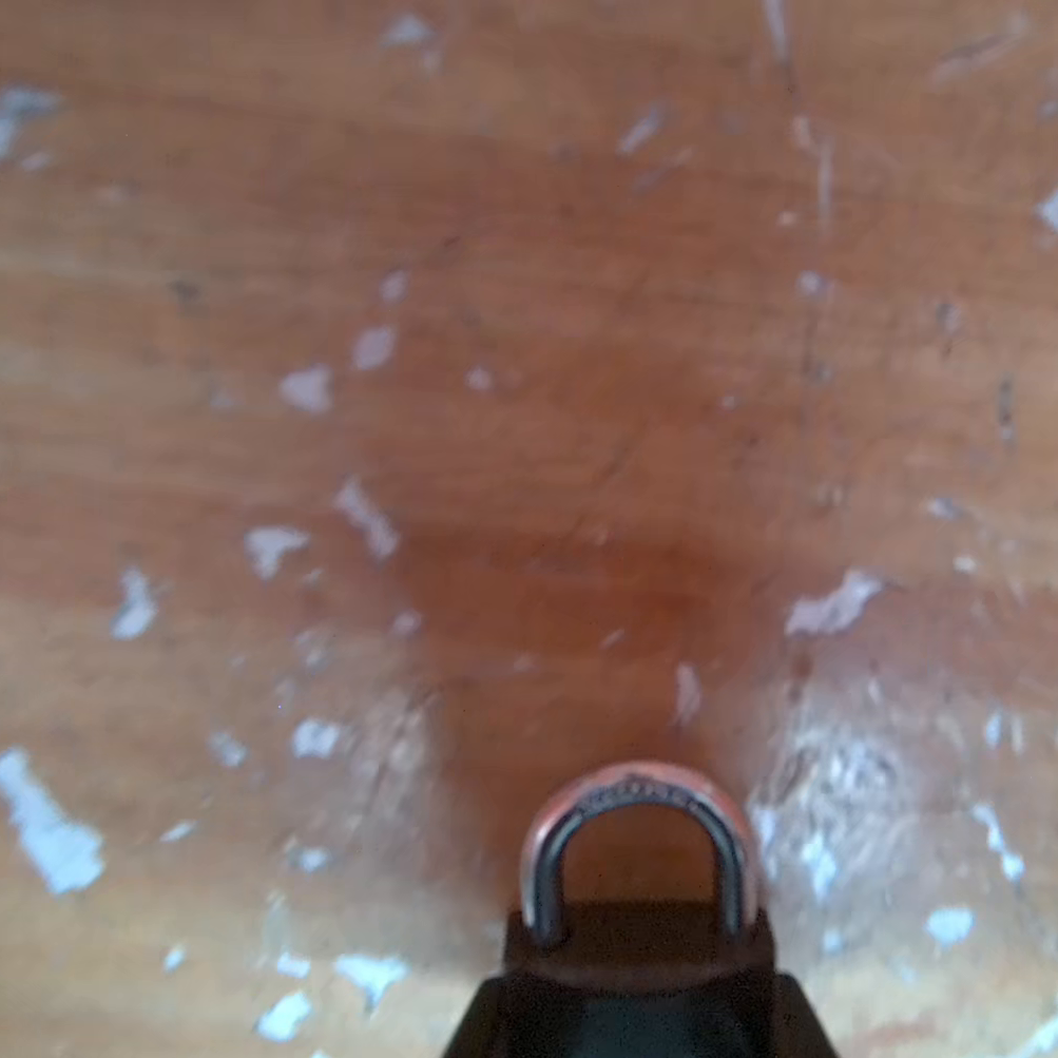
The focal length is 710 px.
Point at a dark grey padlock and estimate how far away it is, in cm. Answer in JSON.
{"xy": [639, 986], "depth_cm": 8.2}
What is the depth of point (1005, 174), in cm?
7.0
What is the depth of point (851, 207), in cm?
7.0
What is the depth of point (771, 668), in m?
0.087
